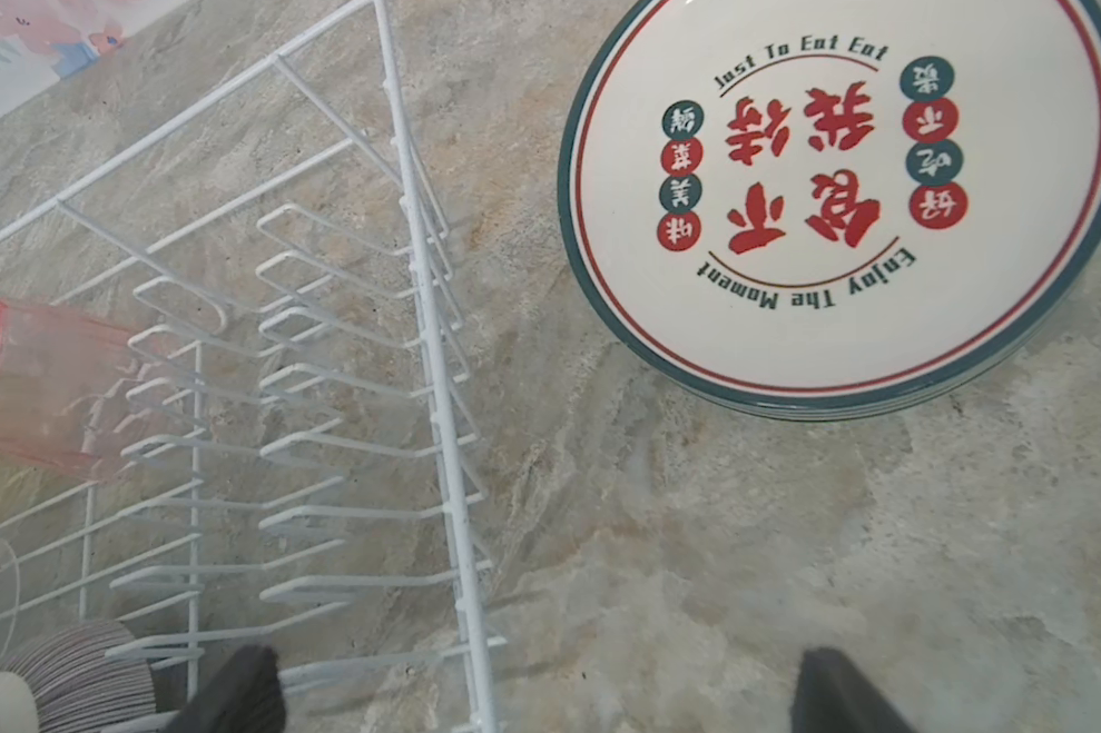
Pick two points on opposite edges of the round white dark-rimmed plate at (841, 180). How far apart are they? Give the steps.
Physical size ~ 20.1 cm
Edge pixels: (623, 18), (1065, 289)
Size in pixels = sqrt((1065 - 623)**2 + (289 - 18)**2) = 518 px
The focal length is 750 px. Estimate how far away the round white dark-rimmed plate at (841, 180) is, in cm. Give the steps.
Depth = focal length * physical size / size in pixels = 750 * 20.1 / 518 = 29.1 cm
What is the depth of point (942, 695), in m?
0.24
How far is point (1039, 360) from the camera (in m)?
0.26
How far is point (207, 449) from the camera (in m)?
0.41
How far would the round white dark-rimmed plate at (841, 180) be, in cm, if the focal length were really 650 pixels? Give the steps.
Depth = focal length * physical size / size in pixels = 650 * 20.1 / 518 = 25.2 cm
